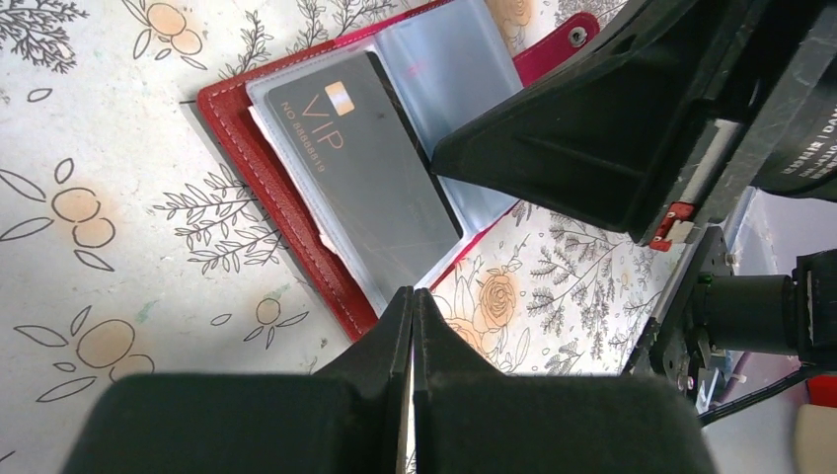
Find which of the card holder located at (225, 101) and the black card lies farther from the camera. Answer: The black card.
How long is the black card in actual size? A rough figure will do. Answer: 84 millimetres.
